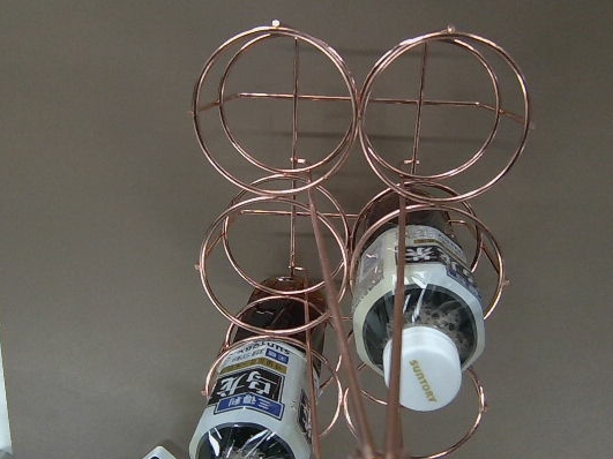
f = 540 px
Work out whether the surface at (161, 396) or the surface at (371, 193) is the more distant one.
surface at (161, 396)

Guess how far the surface at (161, 333) is from the lens. Report lengths in cm. No need to be exact. Leave out the unit.
49

Estimate, in the real 3D scene, the distance from the surface at (61, 212) to the surface at (371, 193). Report lengths in cm. No need to be exact. Leave out the unit.
27

The surface at (89, 326) is less than 30 cm from camera, true? Answer yes or no.
no

How far are the surface at (159, 2) and the surface at (161, 396) from each other (cm)? No need to be exact. Leave out the unit.
34

